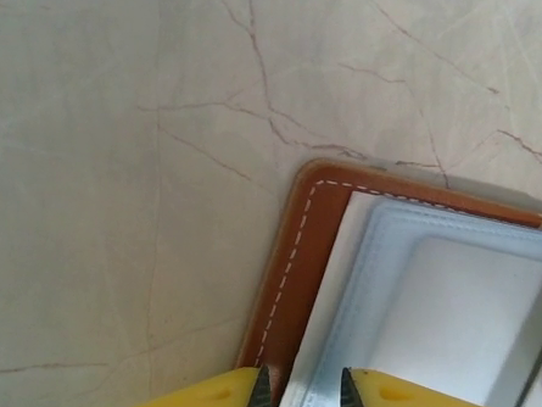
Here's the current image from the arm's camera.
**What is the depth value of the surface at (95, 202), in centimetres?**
7.2 cm

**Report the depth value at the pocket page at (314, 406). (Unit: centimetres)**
9.8 cm

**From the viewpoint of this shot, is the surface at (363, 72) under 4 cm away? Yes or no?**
no

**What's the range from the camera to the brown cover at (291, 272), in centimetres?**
8.7 cm

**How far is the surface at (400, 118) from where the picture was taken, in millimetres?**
84 mm

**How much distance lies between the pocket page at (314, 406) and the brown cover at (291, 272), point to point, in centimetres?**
3.2 cm

